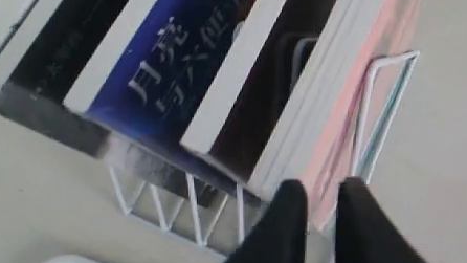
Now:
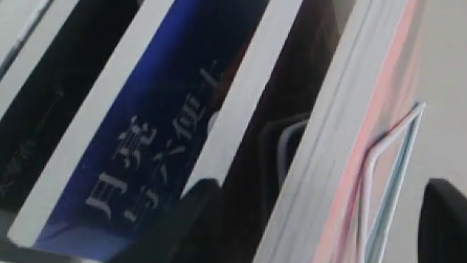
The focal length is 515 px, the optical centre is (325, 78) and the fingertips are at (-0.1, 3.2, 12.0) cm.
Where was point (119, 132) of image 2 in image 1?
[159, 28]
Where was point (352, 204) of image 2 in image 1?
[353, 107]
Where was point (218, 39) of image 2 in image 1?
out of view
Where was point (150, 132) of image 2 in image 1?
[182, 34]
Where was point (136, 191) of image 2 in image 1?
[167, 84]
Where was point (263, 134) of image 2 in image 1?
[280, 45]
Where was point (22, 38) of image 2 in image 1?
out of view
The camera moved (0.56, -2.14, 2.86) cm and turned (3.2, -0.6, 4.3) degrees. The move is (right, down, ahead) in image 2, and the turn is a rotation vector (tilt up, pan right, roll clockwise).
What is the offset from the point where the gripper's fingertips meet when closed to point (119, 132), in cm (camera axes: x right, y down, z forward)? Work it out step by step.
Same point in image 1: (159, 28)
Lens distortion: small
With the camera's turn undone = (159, 28) rotated by (-3.2, 0.6, -4.3) degrees = (163, 69)
Shift in y = 69 − 132 = -63 px
Pixels from centre = 69 − 78 = -9 px
Depth = (focal length × move down − pixels from centre × move ahead) / shift = (515 × (-2.14) − (-9) × 2.86) / (-63) = (-1102.1 − (-25.74)) / (-63) = -1076.36 / (-63) = 17.1 cm
Right of the camera = (x − centre x) × depth / focal length = (119 − 325) × 17.1 / 515 = -6.8 cm
Down from the camera = (y − centre y) × depth / focal length = (132 − 78) × 17.1 / 515 = 1.8 cm
Offset = (right, down, depth) − fingertips = (-6.8, 1.8, 17.1) − (-0.1, 3.2, 12.0) = (-6.7, -1.4, 5.1) cm
Between the fingers? no
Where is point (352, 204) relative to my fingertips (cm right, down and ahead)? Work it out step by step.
Same point in image 1: (353, 107)
Lens distortion: small
With the camera's turn undone = (353, 107) rotated by (-3.2, 0.6, -4.3) degrees = (362, 134)
Shift in y = 134 − 204 = -70 px
Pixels from centre = 134 − 78 = 56 px
Depth = (focal length × move down − pixels from centre × move ahead) / shift = (515 × (-2.14) − 56 × 2.86) / (-70) = (-1102.1 − 160.16) / (-70) = -1262.26 / (-70) = 18.0 cm
Right of the camera = (x − centre x) × depth / focal length = (352 − 325) × 18.0 / 515 = 0.9 cm
Down from the camera = (y − centre y) × depth / focal length = (204 − 78) × 18.0 / 515 = 4.4 cm
Offset = (right, down, depth) − fingertips = (0.9, 4.4, 18.0) − (-0.1, 3.2, 12.0) = (1.0, 1.2, 6.0) cm
Between the fingers? no
